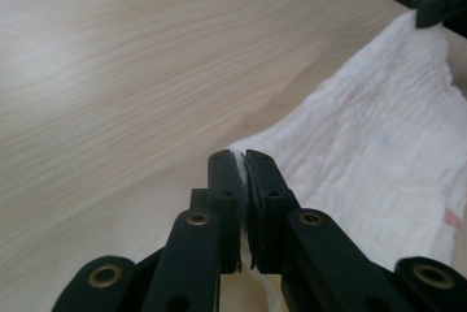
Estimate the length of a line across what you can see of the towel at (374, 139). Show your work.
Real span: about 13.7 cm
Edge pixels: (329, 79), (453, 243)
Apparent span = sqrt((453 - 329)^2 + (243 - 79)^2) = 206 px
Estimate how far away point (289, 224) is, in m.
0.07
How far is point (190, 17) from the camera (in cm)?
28.0
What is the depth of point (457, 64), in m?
0.36
